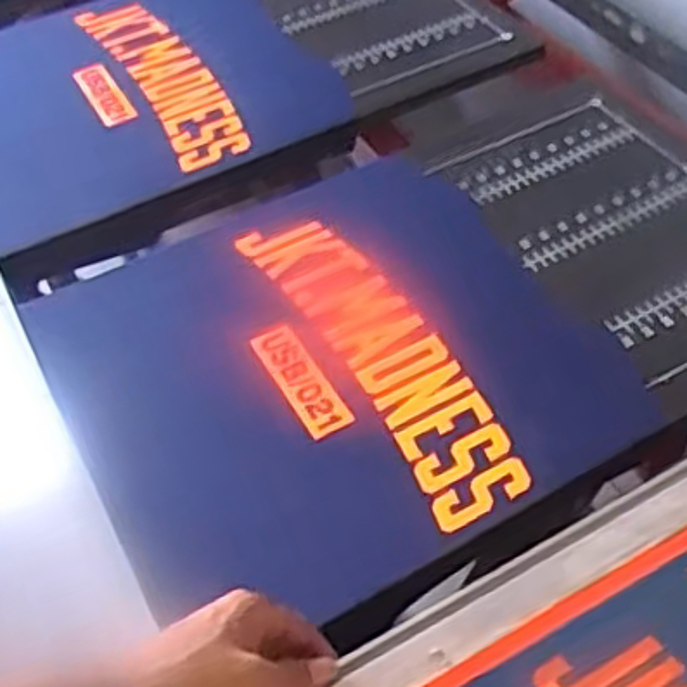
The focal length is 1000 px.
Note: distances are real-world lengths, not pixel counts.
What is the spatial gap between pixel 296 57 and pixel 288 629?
26.69 inches

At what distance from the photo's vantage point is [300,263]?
875 millimetres

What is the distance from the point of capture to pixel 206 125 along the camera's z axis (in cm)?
100.0

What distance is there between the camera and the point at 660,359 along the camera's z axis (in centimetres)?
74.2

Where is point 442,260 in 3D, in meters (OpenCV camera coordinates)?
(0.085, -0.072, 0.848)

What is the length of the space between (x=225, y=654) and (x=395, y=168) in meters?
0.551

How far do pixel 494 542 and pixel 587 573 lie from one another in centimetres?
8.7

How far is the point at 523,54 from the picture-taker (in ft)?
3.400

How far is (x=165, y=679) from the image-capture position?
0.499 m

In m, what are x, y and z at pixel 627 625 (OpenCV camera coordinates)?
(0.165, 0.162, 0.577)

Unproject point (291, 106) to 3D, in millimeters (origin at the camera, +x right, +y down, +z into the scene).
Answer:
(-51, -240, 1010)

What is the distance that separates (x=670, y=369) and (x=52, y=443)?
187.4 centimetres

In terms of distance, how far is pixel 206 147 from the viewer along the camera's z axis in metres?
0.982

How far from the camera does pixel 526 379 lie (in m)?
0.748

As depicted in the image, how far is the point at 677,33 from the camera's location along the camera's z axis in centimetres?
111.6

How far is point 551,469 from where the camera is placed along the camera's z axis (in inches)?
26.94

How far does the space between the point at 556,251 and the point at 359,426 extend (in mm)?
239

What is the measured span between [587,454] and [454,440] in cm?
9.4
